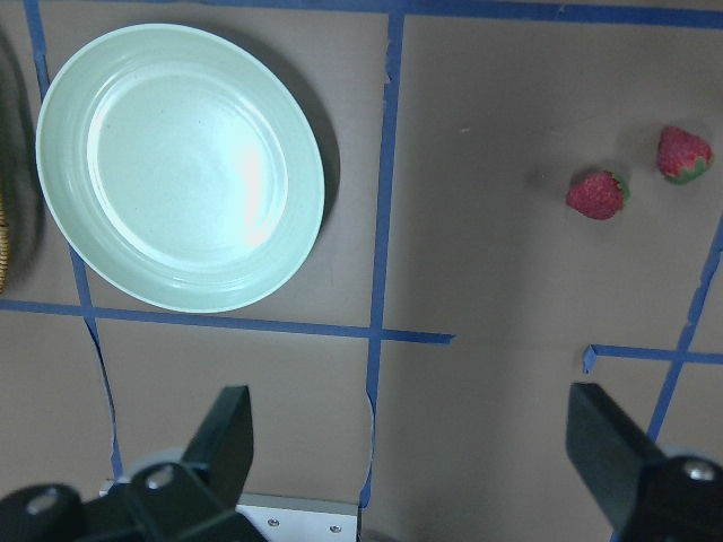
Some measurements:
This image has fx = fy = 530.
**I want to know the distance between the gripper fingertips and the gripped strawberry near (x=601, y=194).**
23.8 cm

